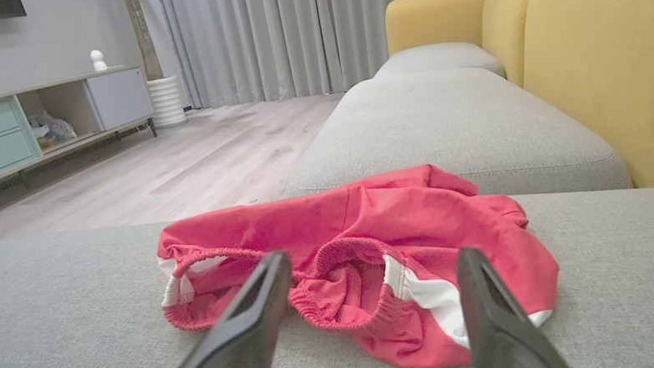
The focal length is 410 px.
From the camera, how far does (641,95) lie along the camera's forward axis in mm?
598

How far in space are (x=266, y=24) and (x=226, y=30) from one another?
1.215 feet

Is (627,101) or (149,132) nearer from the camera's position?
(627,101)

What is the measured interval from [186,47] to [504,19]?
3029 millimetres

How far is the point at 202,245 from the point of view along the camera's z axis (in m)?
0.315

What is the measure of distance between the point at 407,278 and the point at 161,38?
4108mm

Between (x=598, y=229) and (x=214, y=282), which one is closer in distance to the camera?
(x=214, y=282)

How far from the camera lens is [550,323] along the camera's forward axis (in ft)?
0.755

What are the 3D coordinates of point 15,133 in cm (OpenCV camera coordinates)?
(-151.3, -24.0, 215.5)

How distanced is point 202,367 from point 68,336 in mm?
305

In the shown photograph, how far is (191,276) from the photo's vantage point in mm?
285

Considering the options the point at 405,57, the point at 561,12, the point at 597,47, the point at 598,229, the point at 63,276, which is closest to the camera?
the point at 598,229

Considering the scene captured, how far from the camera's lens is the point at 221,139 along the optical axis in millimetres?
2708

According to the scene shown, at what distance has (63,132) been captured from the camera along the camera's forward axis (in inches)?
102.09

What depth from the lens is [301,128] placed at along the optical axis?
263.2 cm

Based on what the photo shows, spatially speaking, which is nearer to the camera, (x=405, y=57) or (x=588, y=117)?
(x=588, y=117)

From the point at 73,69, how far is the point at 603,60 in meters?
3.132

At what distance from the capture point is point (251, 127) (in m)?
2.914

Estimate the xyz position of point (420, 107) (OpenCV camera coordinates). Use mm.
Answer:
(210, -170, 930)

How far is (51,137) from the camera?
250.0 centimetres

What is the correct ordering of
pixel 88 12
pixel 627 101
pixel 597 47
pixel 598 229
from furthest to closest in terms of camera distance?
pixel 88 12
pixel 597 47
pixel 627 101
pixel 598 229

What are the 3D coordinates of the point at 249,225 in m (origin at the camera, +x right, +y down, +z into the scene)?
(-0.056, 0.030, 0.304)

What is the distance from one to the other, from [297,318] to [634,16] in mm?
710
